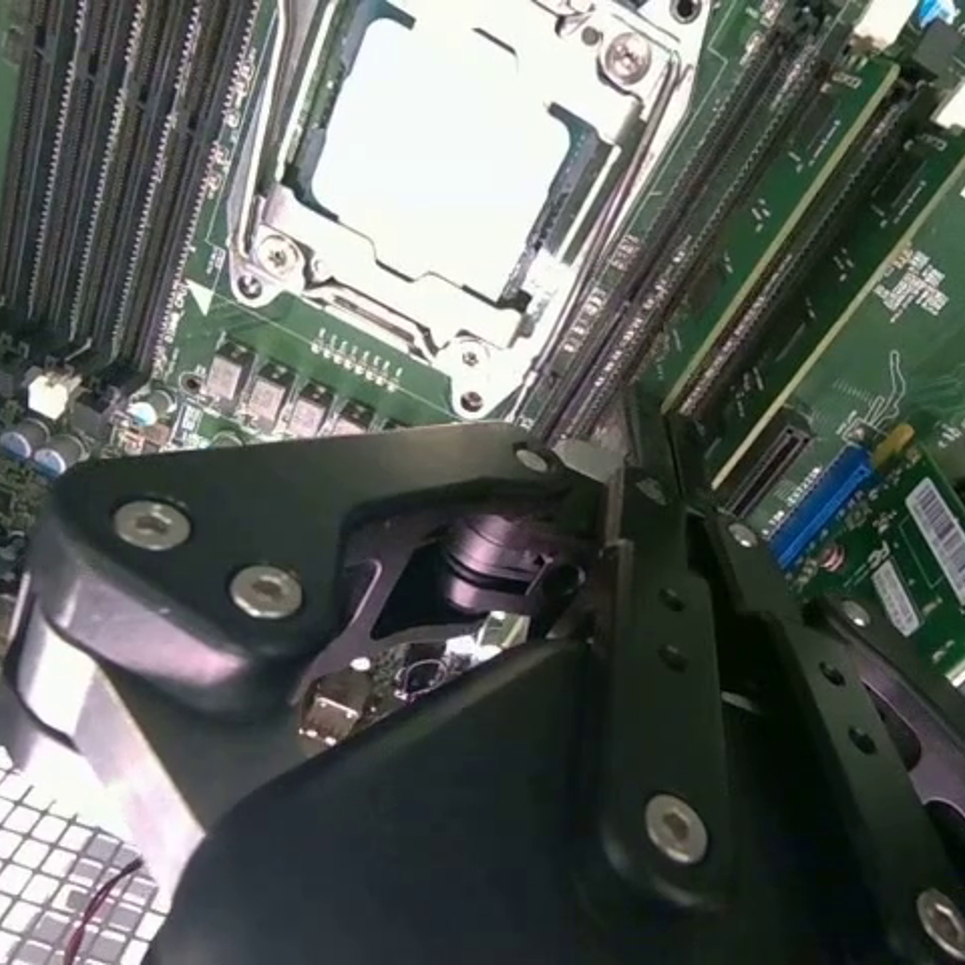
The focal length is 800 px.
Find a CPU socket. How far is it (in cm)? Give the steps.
Location: (467, 151)
Opposite edges: (298, 64), (614, 231)
Size in pixels = √((614 - 298)² + (231 - 64)²) = 357 px
Real size ≈ 6.9 cm
Distance = focal length × real size / size in pixels = 800 × 6.9 / 357 = 15.5 cm
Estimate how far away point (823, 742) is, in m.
0.084
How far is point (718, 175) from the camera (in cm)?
16.0
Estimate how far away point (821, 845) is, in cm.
7.5
